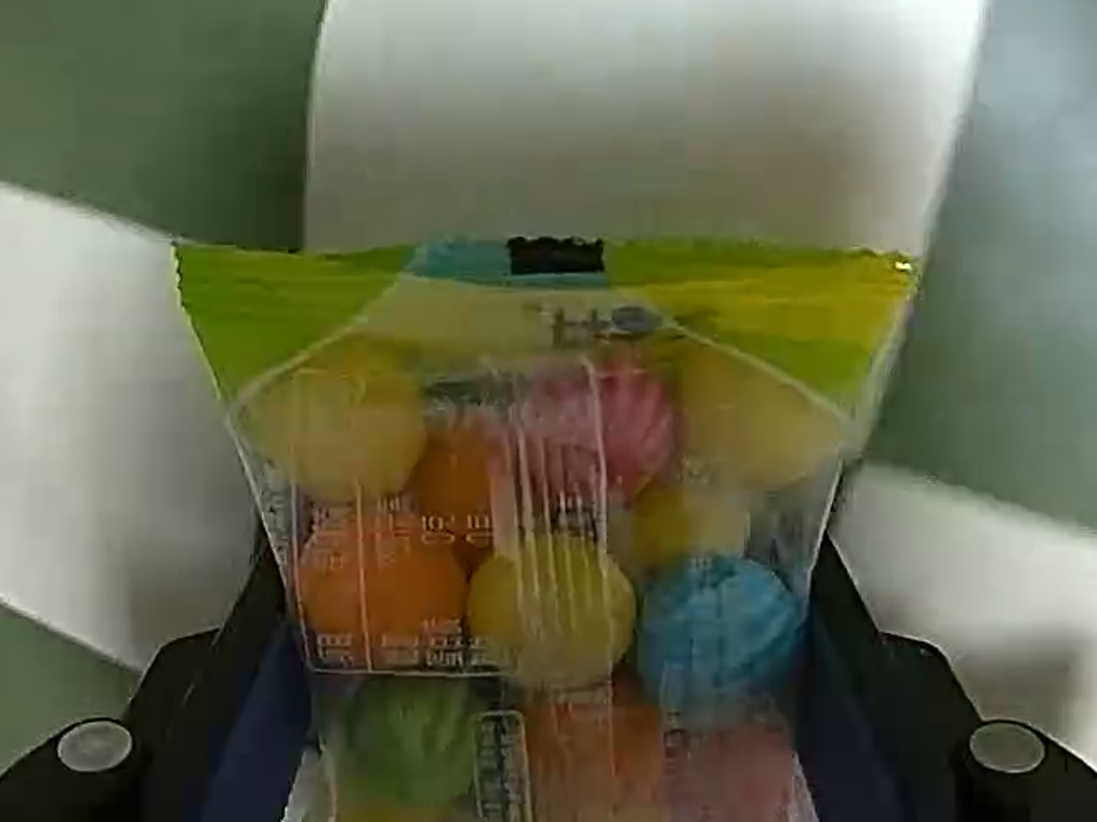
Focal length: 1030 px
<question>From where this photo was taken, how far away is the round yellow-brown sweet seen at <337, 420>?
A) 10 centimeters B) 20 centimeters</question>
<answer>A)</answer>
<question>Determine whether the round yellow-brown sweet seen at <337, 420> is narrower than 3.4 centimeters.
A) Yes B) No</question>
<answer>A)</answer>
